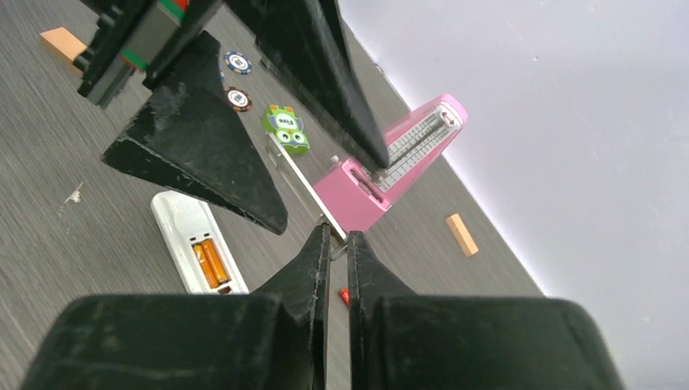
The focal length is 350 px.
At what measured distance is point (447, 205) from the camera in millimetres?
651

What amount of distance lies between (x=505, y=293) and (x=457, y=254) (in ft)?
0.416

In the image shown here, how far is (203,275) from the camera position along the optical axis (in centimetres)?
31.1

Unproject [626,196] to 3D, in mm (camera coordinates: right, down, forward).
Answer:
(484, 0, 601)

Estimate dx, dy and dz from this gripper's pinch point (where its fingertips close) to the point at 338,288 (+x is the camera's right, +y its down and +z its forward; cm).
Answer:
(-0.7, 9.2, 26.9)

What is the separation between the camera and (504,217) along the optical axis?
0.732 metres

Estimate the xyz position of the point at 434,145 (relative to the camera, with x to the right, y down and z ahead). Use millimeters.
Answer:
(96, -56, 383)

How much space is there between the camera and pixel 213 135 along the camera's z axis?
0.155 metres

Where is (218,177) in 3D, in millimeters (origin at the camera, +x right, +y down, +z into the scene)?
(-53, -8, 146)

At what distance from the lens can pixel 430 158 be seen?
39.5cm

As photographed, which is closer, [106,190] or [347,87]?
[347,87]

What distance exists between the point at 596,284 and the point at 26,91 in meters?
0.895

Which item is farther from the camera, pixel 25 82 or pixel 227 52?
pixel 227 52

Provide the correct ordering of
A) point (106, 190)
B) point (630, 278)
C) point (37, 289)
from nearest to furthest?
point (37, 289), point (106, 190), point (630, 278)

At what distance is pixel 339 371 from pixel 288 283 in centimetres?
32.6

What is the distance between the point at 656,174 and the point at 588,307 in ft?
0.947

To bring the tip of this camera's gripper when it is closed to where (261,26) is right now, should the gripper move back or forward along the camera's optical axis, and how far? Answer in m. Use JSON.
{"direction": "back", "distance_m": 0.047}

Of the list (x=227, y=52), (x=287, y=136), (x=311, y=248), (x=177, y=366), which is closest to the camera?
(x=177, y=366)

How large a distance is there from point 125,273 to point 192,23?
26.2 centimetres

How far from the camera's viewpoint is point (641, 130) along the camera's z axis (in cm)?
56.1

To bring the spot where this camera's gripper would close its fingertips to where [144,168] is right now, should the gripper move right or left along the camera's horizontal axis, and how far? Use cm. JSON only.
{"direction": "left", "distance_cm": 7.6}

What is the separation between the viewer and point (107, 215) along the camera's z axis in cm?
30.8

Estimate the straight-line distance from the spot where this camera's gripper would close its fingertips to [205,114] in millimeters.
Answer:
81

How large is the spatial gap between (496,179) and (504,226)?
0.335 ft

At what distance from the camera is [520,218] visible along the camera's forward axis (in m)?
0.716

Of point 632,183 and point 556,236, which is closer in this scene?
point 632,183

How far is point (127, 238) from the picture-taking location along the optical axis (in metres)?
0.309
